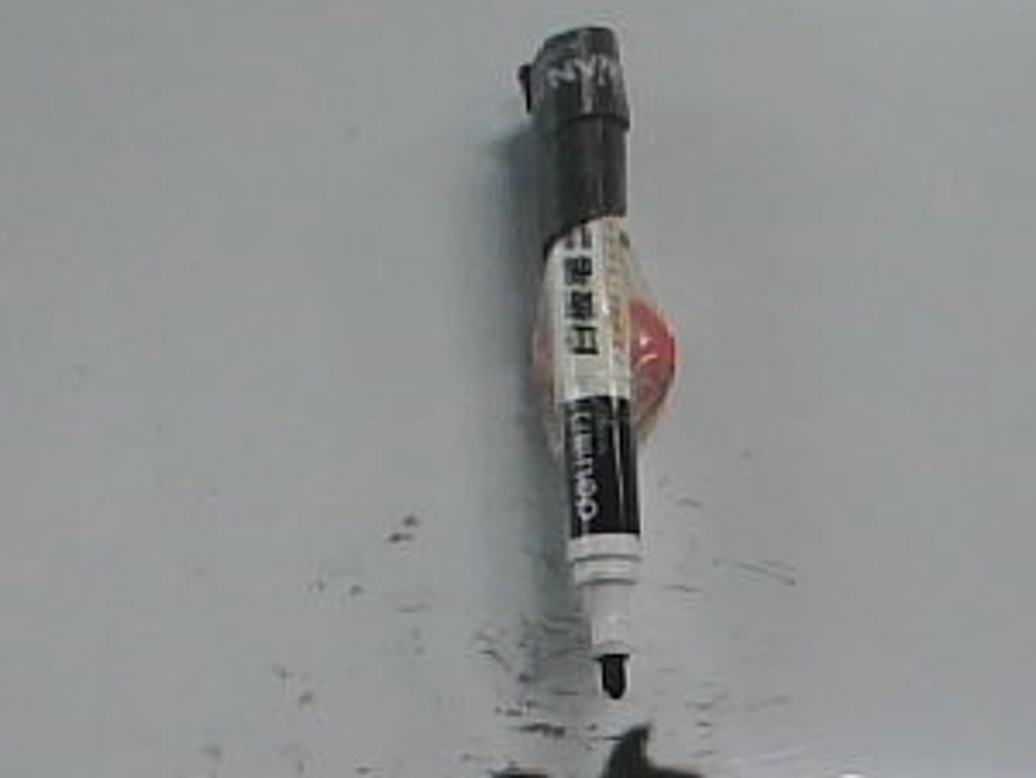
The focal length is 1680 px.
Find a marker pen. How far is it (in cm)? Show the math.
Pixel: (576, 84)
Edges: (570, 33), (613, 696)
Size in pixels = √((613 - 570)² + (696 - 33)²) = 664 px
True size ≈ 13.5 cm
Distance from the camera = focal length · true size / size in pixels = 1680 · 13.5 / 664 = 34.2 cm
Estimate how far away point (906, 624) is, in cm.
34.5
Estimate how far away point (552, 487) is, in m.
0.352
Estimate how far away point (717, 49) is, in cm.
37.3
